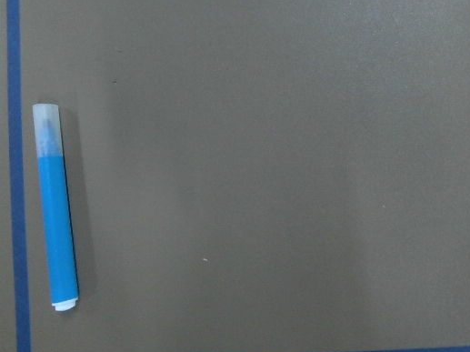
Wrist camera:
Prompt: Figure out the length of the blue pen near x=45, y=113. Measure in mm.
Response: It's 132 millimeters long.

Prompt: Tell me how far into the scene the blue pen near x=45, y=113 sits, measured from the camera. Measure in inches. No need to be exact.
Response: About 11 inches.

